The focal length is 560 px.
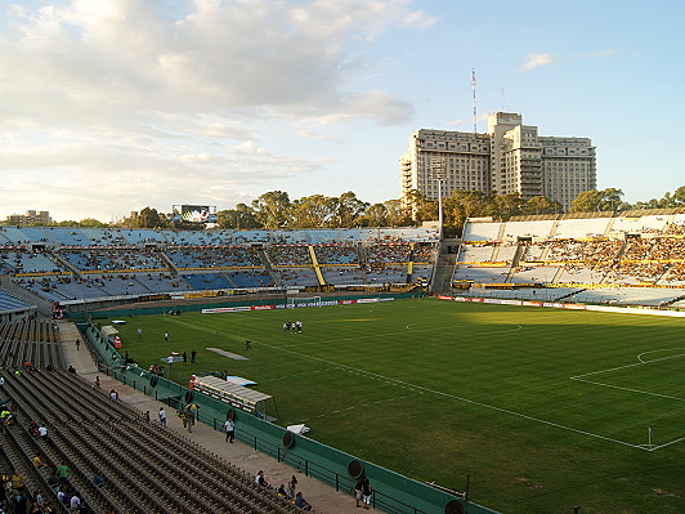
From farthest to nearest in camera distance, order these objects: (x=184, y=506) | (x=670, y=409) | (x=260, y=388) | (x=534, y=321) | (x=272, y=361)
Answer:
(x=534, y=321), (x=272, y=361), (x=260, y=388), (x=670, y=409), (x=184, y=506)

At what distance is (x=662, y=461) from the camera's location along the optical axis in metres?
21.1

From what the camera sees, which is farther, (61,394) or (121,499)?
(61,394)

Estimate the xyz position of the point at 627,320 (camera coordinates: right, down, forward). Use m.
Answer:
(30.56, 6.79, 60.56)

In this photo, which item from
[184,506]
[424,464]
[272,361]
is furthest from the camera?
[272,361]

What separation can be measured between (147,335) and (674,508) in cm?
4789

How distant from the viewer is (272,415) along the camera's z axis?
27.4 metres

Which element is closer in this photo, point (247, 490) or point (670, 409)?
point (247, 490)

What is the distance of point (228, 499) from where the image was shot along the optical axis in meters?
16.5

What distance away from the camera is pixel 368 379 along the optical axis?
34.9 m

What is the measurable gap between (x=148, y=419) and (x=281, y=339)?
2668 cm

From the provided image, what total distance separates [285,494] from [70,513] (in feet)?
19.9

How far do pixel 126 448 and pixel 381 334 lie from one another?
34.9 meters

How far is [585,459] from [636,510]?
4.16m

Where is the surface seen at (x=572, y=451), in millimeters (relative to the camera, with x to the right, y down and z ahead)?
(9063, 7682, 22229)

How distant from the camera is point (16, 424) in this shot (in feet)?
74.3

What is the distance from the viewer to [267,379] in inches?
1383

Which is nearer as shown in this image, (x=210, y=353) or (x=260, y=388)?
(x=260, y=388)

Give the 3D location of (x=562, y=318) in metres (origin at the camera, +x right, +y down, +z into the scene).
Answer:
(24.53, 6.93, 62.96)

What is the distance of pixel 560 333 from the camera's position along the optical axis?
51.8m

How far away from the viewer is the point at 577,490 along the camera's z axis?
1882 cm

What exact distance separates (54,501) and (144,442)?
5363mm

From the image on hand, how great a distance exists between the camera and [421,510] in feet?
53.7
